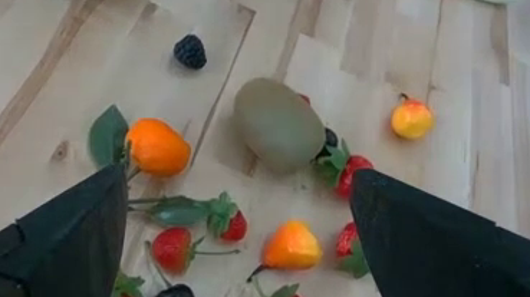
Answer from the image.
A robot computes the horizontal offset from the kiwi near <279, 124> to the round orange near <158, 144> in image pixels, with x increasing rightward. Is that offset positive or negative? negative
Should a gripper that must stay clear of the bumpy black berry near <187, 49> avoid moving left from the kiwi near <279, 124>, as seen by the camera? yes
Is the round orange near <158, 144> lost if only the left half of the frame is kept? no
